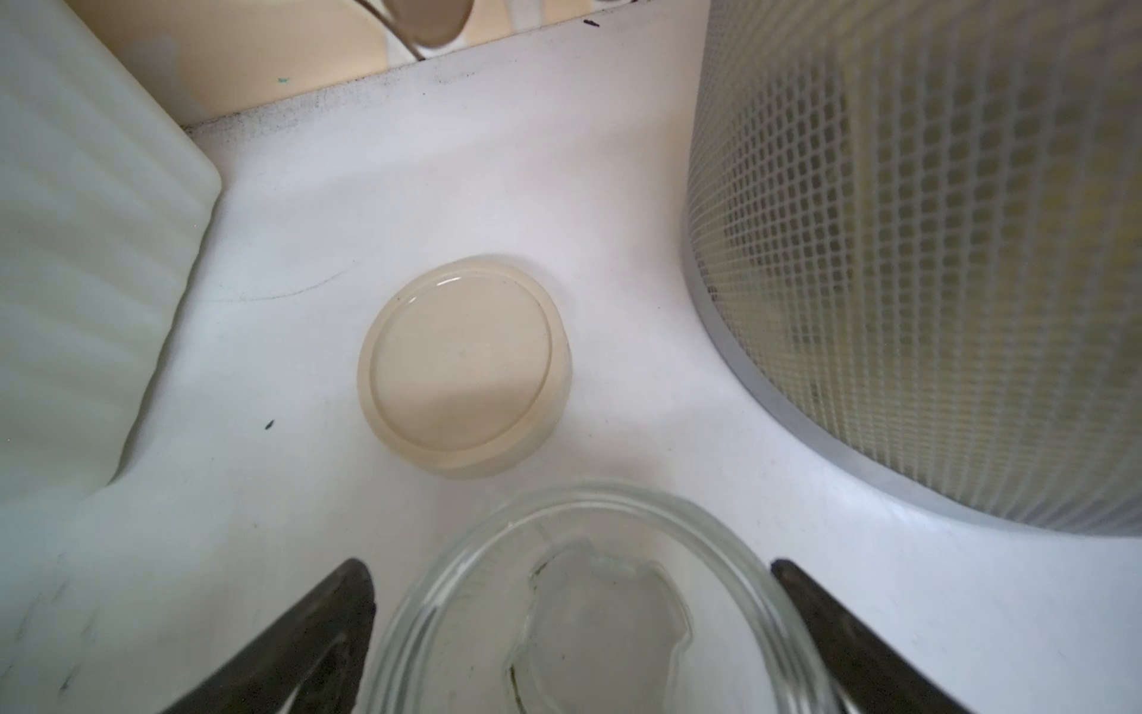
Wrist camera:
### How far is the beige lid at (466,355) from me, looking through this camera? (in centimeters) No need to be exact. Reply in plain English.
The distance from the camera to the beige lid at (466,355) is 17 centimetres.

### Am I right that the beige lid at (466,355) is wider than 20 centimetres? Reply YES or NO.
NO.

